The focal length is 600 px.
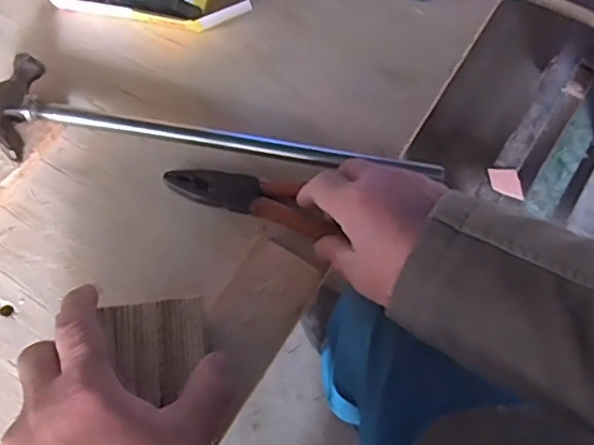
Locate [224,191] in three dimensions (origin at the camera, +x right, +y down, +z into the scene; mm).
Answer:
(-57, -24, 473)

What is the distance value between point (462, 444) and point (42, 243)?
1.214 ft

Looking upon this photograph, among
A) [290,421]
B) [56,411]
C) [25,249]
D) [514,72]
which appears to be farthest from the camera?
[514,72]

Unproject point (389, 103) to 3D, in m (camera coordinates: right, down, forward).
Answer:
(0.082, -0.106, 0.544)

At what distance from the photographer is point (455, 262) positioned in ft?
1.153

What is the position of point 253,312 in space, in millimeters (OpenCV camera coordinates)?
(-32, 66, 440)

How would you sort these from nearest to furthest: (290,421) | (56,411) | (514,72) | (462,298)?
(56,411), (462,298), (290,421), (514,72)

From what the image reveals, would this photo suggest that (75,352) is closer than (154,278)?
Yes

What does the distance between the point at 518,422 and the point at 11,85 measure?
0.489 m

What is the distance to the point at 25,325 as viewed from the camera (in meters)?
0.436

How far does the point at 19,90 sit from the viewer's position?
480 mm

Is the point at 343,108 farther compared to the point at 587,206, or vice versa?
the point at 587,206

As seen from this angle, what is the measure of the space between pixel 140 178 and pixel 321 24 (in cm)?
22.5

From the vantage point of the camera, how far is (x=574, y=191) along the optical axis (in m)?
1.117

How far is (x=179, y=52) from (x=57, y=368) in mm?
322

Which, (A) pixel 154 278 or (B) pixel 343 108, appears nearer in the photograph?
(A) pixel 154 278

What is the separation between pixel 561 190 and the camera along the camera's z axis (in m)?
1.099

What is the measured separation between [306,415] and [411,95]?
0.678 m

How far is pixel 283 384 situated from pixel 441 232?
77.4 cm

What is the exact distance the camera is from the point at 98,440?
292mm

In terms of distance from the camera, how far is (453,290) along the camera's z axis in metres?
0.353

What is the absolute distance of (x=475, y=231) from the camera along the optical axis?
36.0 cm

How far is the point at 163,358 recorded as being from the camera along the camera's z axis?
1.176 feet
